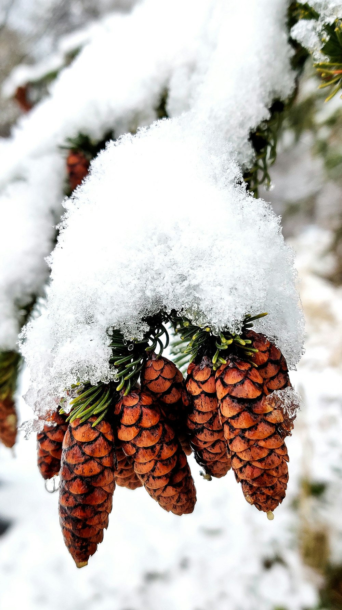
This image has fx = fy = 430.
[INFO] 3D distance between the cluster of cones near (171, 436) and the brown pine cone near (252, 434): 28 mm
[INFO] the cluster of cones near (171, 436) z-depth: 138 mm
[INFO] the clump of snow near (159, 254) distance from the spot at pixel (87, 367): 42 mm
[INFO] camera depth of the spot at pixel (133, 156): 154 mm
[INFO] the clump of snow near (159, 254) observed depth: 136 mm
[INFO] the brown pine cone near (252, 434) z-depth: 123 mm
